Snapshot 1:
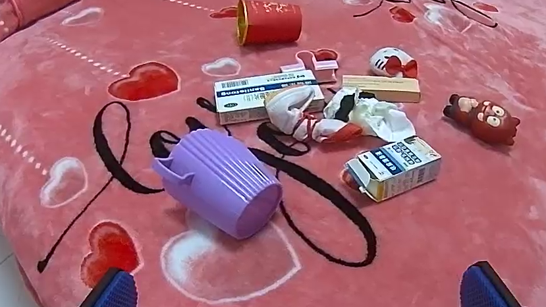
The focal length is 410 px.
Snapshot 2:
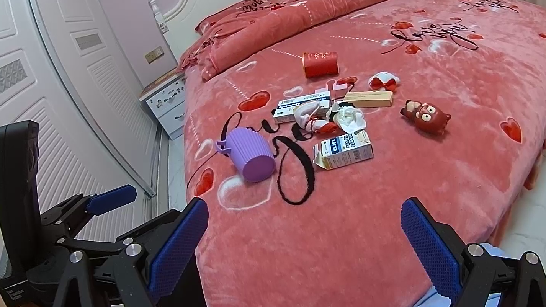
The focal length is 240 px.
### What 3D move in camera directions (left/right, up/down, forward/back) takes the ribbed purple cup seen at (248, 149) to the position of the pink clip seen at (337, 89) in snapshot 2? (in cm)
Right by 14.9 cm, up by 11.2 cm and forward by 12.0 cm.

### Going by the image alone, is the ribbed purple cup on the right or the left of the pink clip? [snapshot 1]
Left.

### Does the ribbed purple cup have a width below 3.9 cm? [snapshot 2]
No.

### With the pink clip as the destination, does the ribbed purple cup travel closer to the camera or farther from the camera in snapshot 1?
Farther.

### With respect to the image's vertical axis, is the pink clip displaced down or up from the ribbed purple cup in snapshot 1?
Up.

